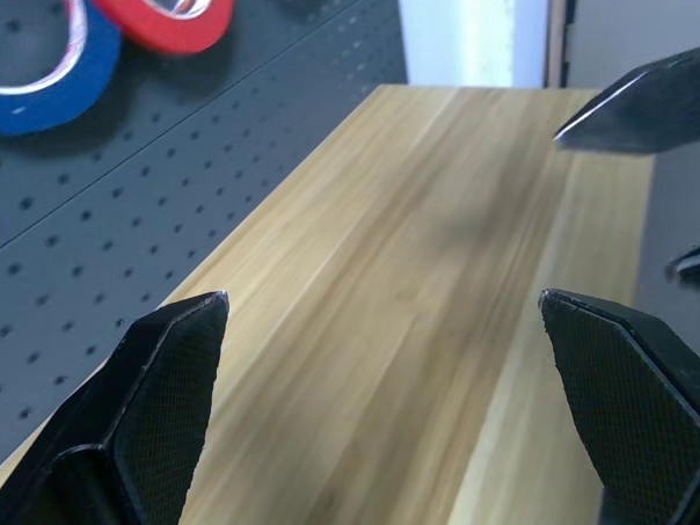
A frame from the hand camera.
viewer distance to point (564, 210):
12.8 in
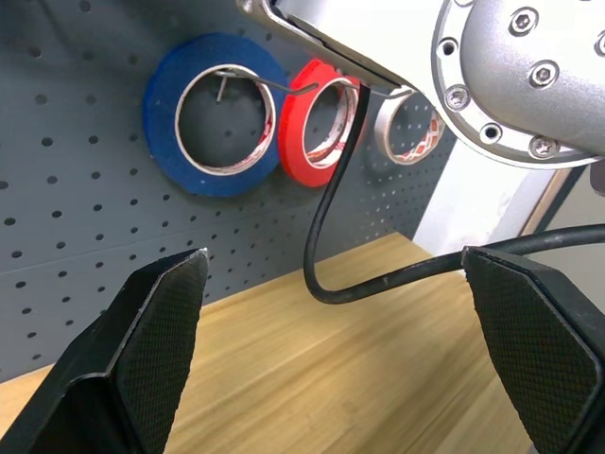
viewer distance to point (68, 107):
8.1 in
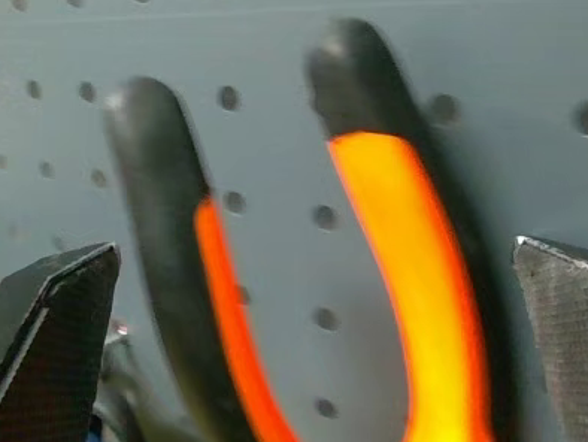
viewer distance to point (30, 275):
3.0 in
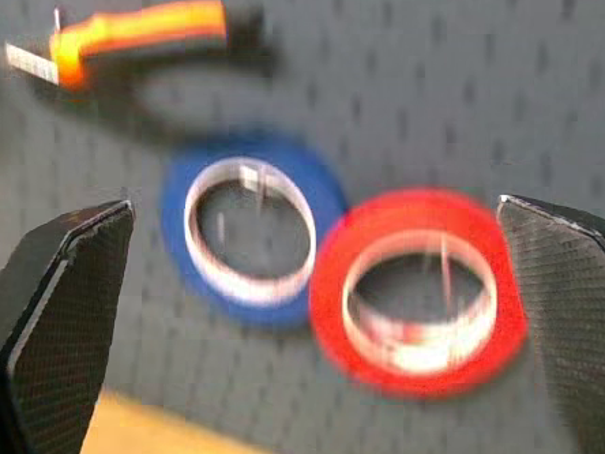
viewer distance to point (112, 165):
11.1 in
